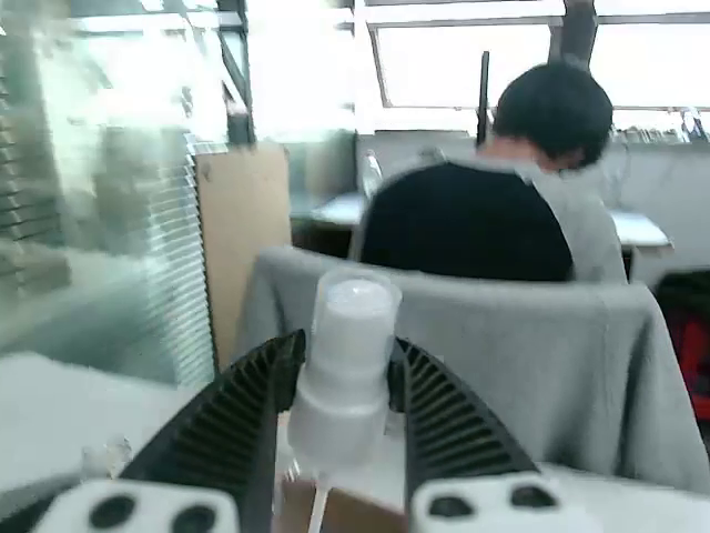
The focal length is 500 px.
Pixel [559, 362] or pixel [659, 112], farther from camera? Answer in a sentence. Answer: That would be pixel [659, 112].
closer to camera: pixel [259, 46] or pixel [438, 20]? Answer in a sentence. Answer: It's pixel [259, 46].
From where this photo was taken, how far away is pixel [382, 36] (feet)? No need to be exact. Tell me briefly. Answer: 7 ft or so.
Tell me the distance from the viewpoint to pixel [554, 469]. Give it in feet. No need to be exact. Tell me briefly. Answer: 2 ft or so.
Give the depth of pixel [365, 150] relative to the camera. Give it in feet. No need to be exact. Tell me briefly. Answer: Roughly 7 ft.
